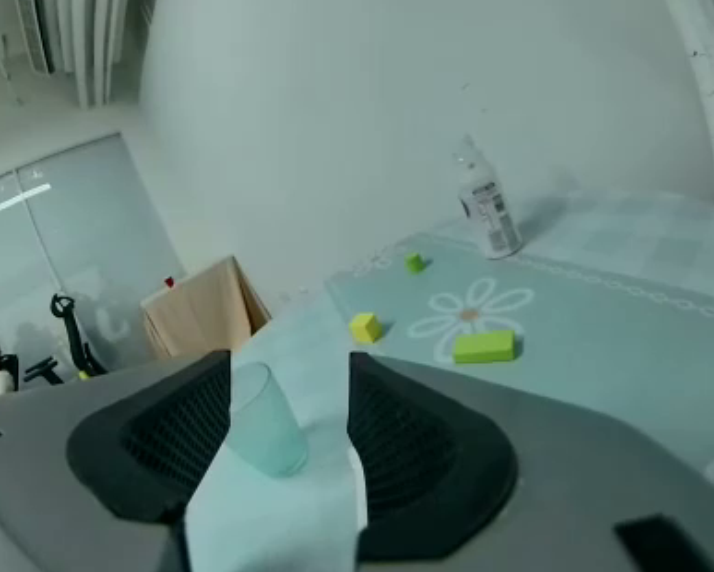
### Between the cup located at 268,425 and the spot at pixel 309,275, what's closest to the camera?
the cup located at 268,425

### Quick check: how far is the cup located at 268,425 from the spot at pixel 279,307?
177.1 centimeters

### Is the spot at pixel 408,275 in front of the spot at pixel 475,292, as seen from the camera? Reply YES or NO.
NO

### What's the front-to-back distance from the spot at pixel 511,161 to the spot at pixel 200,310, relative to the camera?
122.3 centimeters

